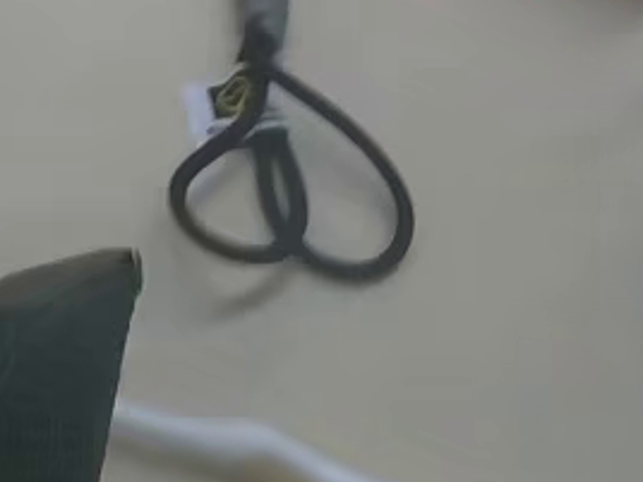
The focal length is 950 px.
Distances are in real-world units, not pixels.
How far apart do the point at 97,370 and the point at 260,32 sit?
8.24 inches

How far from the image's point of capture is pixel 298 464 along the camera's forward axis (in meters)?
0.20

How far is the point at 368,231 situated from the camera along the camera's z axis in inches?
9.80

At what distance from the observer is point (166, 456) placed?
0.683ft

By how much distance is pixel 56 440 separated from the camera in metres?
0.08

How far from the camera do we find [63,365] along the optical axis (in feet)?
0.27

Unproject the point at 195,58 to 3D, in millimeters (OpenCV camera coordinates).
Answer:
(-38, -55, 291)

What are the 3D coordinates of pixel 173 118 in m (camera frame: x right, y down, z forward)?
(-0.042, -0.035, 0.274)

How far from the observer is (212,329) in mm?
229

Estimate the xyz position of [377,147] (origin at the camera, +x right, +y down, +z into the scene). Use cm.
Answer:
(1.6, -2.6, 26.3)

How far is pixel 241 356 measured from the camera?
225mm

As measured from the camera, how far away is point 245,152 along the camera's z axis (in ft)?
0.87

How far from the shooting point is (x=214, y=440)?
209mm
